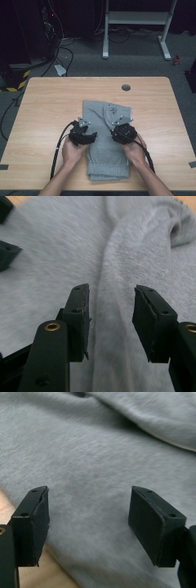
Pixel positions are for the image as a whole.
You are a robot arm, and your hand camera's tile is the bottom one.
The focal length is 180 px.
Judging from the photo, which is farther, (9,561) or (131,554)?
(131,554)

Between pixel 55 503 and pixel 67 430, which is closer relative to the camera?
pixel 55 503

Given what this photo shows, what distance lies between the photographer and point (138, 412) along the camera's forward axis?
16.0 cm

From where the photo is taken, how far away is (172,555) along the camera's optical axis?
7.6 centimetres

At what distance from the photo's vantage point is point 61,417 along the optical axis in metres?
0.155

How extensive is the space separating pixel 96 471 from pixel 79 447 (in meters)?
0.026

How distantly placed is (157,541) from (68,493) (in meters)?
0.058

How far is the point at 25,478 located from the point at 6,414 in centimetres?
7.6

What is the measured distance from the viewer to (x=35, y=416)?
0.151 metres

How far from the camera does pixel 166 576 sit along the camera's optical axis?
9.1cm

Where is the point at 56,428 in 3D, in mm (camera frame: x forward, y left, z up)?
(146, 35, 52)

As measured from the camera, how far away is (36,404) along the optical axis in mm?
156

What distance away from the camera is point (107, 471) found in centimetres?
12.8

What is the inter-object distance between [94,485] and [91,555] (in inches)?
1.79

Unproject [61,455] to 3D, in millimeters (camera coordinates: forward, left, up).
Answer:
(130, 27, 26)

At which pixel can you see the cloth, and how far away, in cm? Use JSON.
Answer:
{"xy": [127, 453], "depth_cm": 14.5}

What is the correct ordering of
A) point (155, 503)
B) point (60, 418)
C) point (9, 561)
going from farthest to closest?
point (60, 418) > point (155, 503) > point (9, 561)

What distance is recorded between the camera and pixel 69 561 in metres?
0.089
